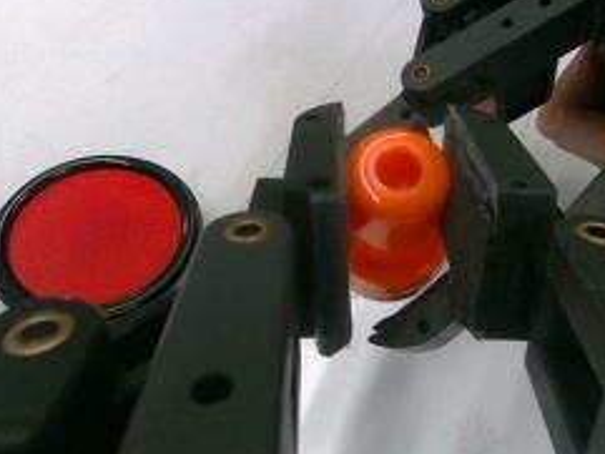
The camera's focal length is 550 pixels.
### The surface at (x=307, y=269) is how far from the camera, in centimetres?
roughly 8.8 centimetres

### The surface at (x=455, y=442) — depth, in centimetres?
roughly 17.3 centimetres

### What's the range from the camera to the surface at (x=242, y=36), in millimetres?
roughly 274 millimetres

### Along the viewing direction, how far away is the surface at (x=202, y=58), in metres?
roughly 0.262 metres

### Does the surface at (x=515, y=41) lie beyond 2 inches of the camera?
yes

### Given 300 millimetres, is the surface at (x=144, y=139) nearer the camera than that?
yes

